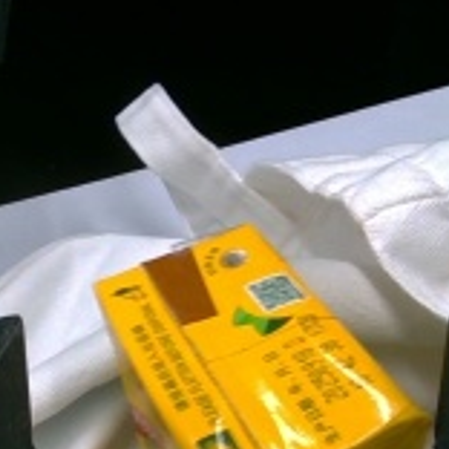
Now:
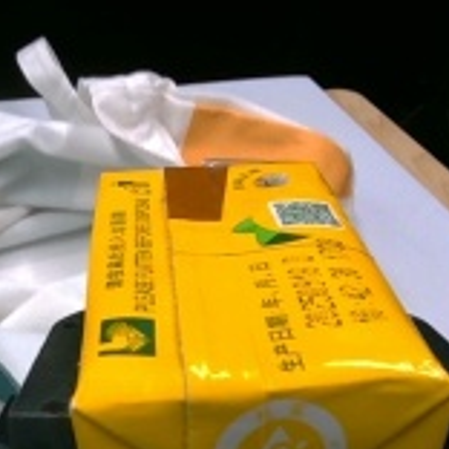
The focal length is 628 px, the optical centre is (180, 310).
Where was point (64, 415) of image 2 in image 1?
on the gripper
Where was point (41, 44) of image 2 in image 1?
[162, 97]
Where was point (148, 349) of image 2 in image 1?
moved
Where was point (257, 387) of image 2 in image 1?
moved
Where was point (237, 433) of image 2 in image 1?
moved
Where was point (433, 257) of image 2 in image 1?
out of view
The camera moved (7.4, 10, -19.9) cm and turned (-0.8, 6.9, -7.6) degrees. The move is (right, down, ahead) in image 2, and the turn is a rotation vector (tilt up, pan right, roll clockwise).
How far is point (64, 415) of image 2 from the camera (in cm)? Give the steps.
Same point in image 1: it moves with the camera, so can't triangulate
Estimated depth ≈ 6.9 cm
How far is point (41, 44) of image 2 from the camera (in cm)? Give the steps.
Same point in image 1: (162, 97)
Lens distortion: small
Corrected for the turn = (162, 97) rotated by (0.8, -6.9, 7.6) degrees = (115, 80)
Shift in x = 115 - 41 = 74 px
Pixels from centre = 115 - 180 = -65 px
Depth = (focal length × move right - pixels from centre × move ahead) / shift = (628 × 7.4 - (-65) × (-19.9)) / 74 = (4647.2 - 1293.5) / 74 = 3353.7 / 74 = 45.3 cm
